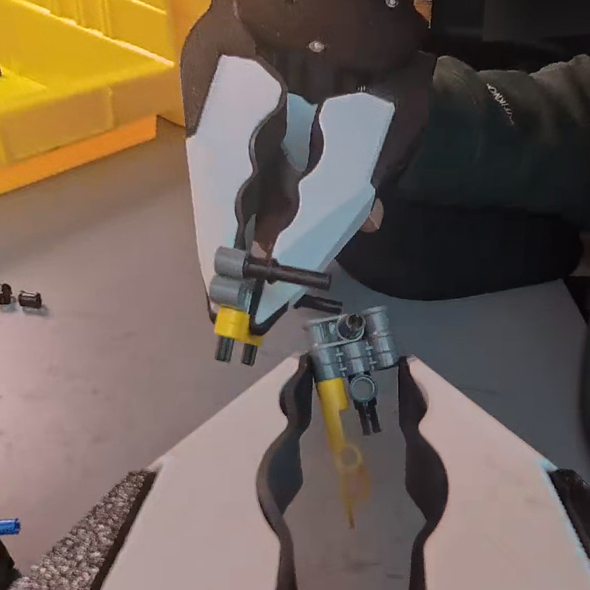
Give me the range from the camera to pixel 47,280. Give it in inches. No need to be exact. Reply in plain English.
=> The distance from the camera to pixel 47,280 is 12 inches.
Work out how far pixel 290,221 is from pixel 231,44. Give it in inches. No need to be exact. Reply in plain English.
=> Going straight from pixel 290,221 to pixel 231,44 covers 3 inches.
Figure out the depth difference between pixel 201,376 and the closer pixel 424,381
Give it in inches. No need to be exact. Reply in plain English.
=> Pixel 201,376 is more remote from the camera than pixel 424,381 by 5 inches.
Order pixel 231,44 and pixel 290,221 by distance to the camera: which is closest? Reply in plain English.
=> Of the two, pixel 231,44 and pixel 290,221, the one nearest the camera is pixel 290,221.
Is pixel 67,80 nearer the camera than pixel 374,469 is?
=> no
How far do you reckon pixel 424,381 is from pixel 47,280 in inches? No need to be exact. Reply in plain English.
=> Measured point to point, pixel 424,381 and pixel 47,280 are 9 inches apart.
